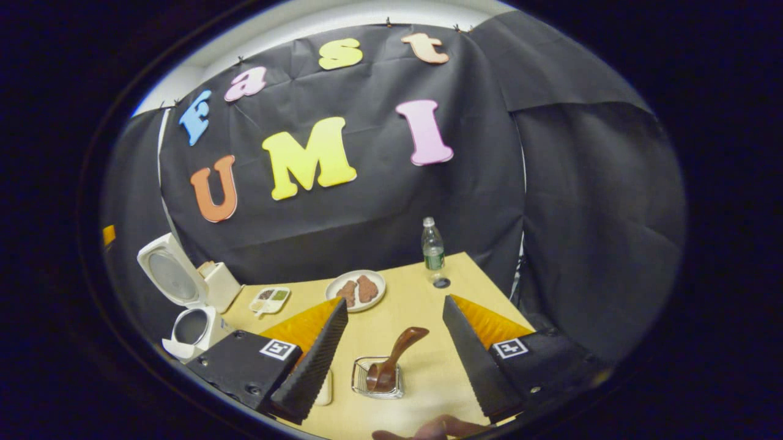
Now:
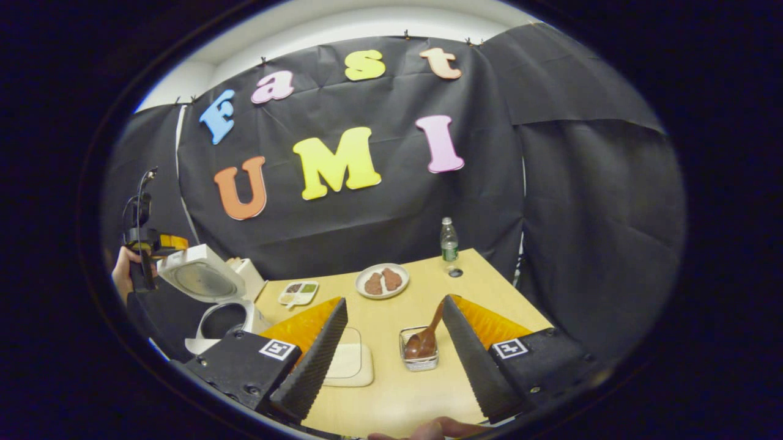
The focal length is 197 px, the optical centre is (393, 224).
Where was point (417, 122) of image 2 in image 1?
[398, 108]
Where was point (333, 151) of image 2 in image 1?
[303, 145]
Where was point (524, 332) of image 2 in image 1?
on the gripper
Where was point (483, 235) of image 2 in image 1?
[479, 235]
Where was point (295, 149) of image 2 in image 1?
[264, 145]
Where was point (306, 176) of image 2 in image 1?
[275, 174]
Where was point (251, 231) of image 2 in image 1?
[226, 234]
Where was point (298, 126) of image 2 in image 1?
[268, 121]
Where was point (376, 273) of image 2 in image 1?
[351, 281]
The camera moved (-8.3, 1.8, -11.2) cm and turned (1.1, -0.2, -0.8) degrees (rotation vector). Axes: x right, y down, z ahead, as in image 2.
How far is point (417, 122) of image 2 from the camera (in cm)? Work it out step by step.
Same point in image 1: (398, 108)
Lens distortion: too large to triangulate
Depth by eye ≈ 79.0 cm
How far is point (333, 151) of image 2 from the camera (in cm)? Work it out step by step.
Same point in image 1: (303, 145)
Lens distortion: too large to triangulate
Depth by eye ≈ 80.2 cm
